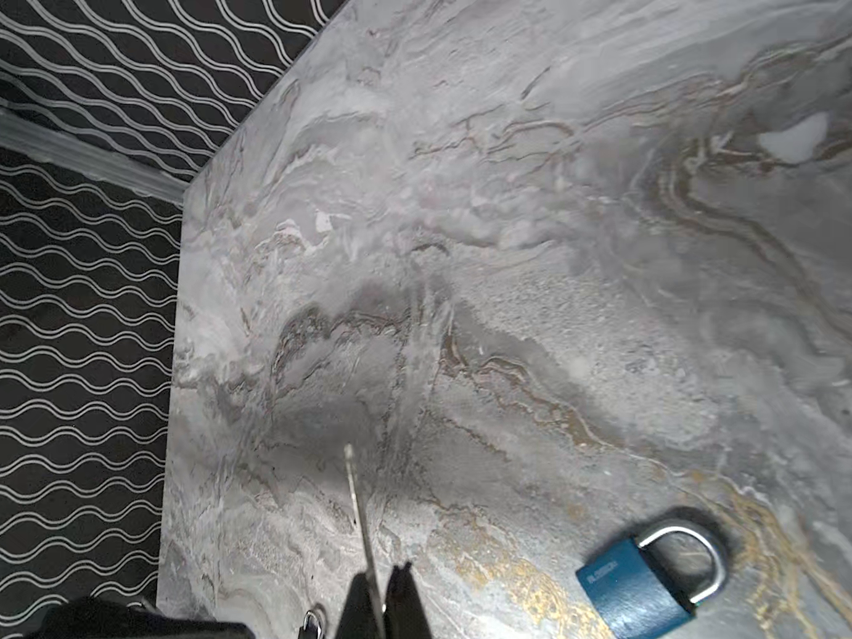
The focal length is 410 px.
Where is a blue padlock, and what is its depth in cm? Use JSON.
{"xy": [634, 599], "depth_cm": 19.2}
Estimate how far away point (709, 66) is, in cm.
20.2
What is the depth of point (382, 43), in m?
0.393
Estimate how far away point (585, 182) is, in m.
0.240
